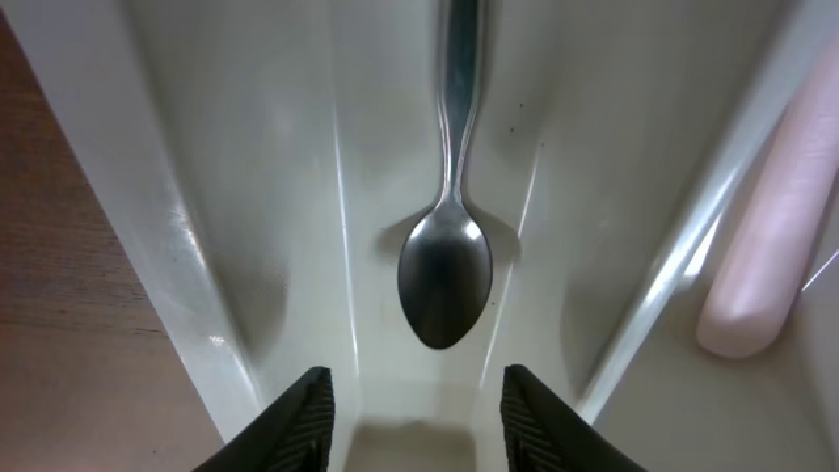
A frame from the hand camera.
Say whether the spoon is less than 0.018 m from the pincer tips.
No
